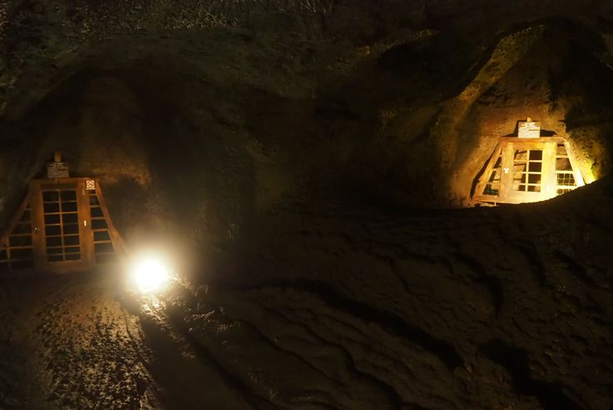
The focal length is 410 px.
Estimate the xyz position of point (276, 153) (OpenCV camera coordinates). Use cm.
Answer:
(-39, -66, 529)

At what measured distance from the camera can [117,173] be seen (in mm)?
7812

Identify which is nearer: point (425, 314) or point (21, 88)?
point (425, 314)

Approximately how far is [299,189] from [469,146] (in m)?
3.47

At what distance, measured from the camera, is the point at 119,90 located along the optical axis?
6480mm

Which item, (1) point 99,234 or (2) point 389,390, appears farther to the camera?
(1) point 99,234

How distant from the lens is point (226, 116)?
17.4 feet

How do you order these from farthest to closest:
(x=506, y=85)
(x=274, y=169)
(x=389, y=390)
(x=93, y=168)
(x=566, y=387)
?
1. (x=93, y=168)
2. (x=506, y=85)
3. (x=274, y=169)
4. (x=389, y=390)
5. (x=566, y=387)

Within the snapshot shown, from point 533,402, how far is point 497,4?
122 inches

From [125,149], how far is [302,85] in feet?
15.1

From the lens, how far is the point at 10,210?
7156 mm

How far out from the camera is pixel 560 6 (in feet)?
11.2

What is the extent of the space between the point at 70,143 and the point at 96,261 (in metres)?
2.28

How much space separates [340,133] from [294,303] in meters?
2.23

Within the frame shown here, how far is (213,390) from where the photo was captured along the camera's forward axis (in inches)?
144

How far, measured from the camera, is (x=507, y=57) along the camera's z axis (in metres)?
5.47

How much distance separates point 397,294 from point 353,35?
239 centimetres

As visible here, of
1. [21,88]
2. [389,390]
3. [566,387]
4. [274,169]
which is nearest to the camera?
[566,387]

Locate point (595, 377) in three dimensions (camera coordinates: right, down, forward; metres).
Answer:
(1.81, 1.08, 2.56)

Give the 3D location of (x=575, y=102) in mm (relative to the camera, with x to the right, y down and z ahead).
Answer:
(3802, -1449, 5754)

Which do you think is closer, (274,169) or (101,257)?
(274,169)

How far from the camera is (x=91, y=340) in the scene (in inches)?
189

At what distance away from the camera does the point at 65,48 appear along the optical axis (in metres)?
3.68
